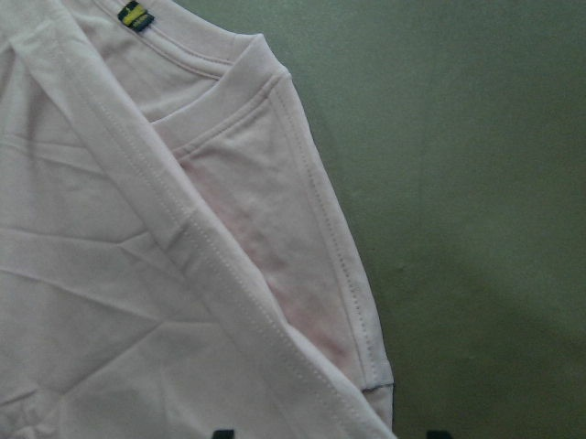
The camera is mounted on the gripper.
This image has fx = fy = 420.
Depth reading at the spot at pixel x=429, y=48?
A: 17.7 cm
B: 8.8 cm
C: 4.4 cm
A
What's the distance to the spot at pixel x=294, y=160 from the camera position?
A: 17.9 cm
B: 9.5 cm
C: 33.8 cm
A
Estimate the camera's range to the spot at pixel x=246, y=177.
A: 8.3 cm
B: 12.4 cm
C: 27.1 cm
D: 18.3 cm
D
